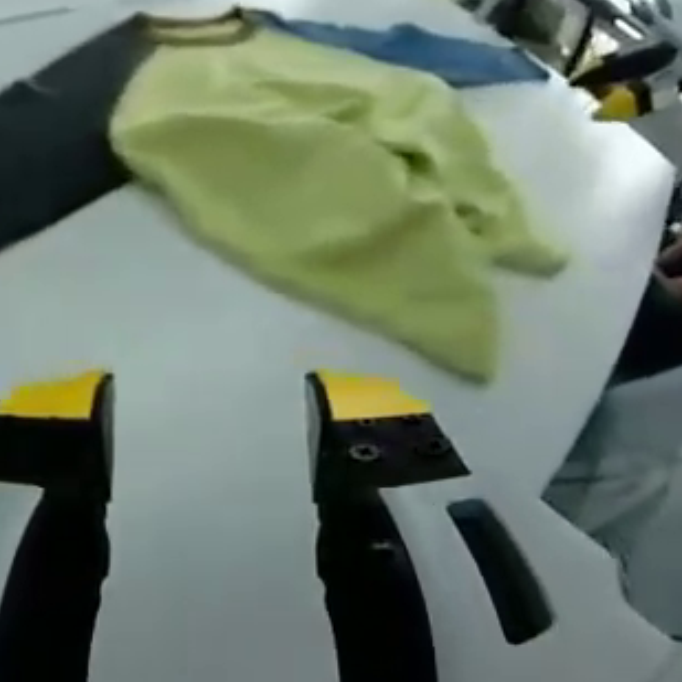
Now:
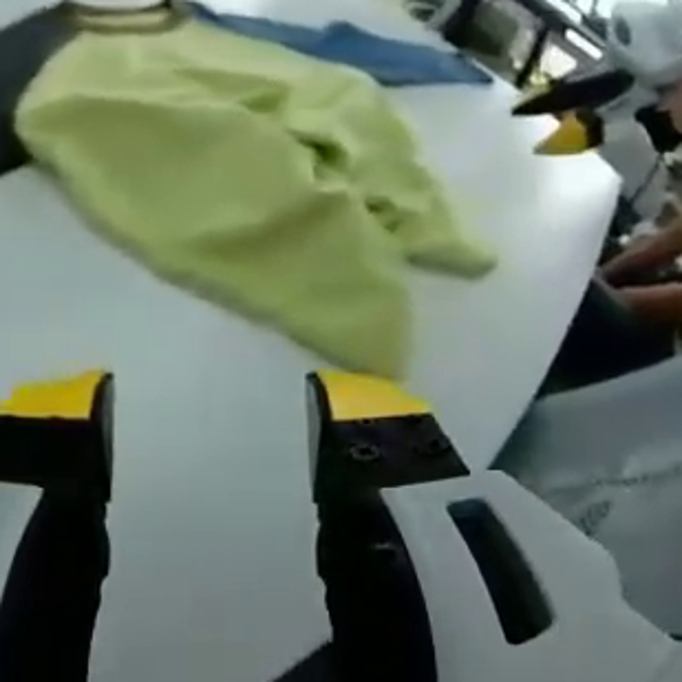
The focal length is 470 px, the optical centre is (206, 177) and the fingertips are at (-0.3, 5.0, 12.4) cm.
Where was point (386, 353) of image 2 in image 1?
[481, 354]
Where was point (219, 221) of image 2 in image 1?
[328, 235]
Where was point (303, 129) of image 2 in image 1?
[392, 139]
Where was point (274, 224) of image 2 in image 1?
[378, 235]
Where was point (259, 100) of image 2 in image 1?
[345, 111]
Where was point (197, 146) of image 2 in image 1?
[295, 161]
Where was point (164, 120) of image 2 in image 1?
[259, 135]
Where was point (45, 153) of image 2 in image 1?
[149, 173]
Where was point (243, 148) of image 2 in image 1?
[338, 161]
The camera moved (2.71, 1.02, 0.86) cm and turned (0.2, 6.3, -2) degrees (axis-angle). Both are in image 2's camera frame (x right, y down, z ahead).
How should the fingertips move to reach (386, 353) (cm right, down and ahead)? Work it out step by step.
Match in image 1: (481, 354)
Lens distortion: too large to triangulate
Depth ≈ 20.3 cm
Right of the camera ≈ 8.7 cm
Down from the camera ≈ 8.5 cm
From the fingertips = (right, down, depth) - fingertips = (8.7, 8.5, 20.3) - (-0.3, 5.0, 12.4) = (9.0, 3.5, 7.9) cm
Between the fingers? no
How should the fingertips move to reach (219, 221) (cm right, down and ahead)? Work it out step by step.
Match in image 1: (328, 235)
Lens distortion: too large to triangulate
Depth ≈ 23.9 cm
Right of the camera = (x - centre x) × depth / focal length = (219 - 206) × 23.9 / 470 = 0.7 cm
Down from the camera = (y - centre y) × depth / focal length = (221 - 177) × 23.9 / 470 = 2.2 cm
From the fingertips = (right, down, depth) - fingertips = (0.7, 2.2, 23.9) - (-0.3, 5.0, 12.4) = (1.0, -2.8, 11.5) cm
Between the fingers? no
